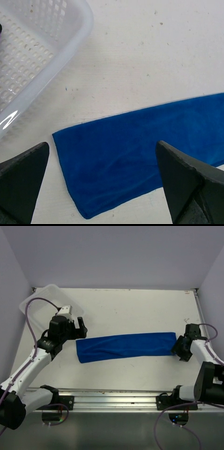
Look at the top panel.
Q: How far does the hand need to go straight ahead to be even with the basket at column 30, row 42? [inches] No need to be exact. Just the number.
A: 8
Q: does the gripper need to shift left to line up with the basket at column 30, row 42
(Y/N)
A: Y
